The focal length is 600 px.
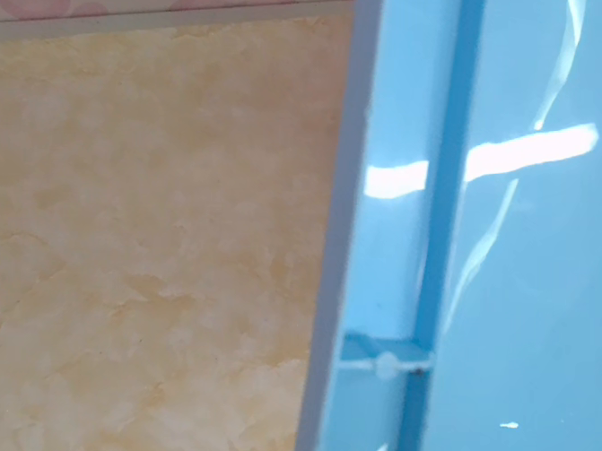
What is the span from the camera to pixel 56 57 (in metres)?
0.483

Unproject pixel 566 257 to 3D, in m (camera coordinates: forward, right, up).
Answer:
(0.123, 0.053, -0.006)

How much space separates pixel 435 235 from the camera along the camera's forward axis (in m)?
0.105

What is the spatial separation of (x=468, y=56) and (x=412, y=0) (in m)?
0.013

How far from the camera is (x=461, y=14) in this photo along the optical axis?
10.0 centimetres

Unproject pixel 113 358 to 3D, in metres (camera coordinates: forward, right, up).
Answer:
(0.388, -0.121, -0.079)

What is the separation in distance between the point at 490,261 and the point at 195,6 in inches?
20.79

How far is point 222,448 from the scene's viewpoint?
385 millimetres

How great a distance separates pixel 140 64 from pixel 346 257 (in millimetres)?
463

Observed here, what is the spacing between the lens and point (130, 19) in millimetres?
538

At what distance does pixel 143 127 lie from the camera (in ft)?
1.562

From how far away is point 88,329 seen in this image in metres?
0.391

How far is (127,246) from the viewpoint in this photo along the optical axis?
1.393 feet

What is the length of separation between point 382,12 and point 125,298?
0.358 meters

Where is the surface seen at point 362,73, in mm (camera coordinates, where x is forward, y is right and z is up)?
(86, 9, 21)

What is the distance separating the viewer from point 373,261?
10.1cm

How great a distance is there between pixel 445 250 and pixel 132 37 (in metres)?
0.474
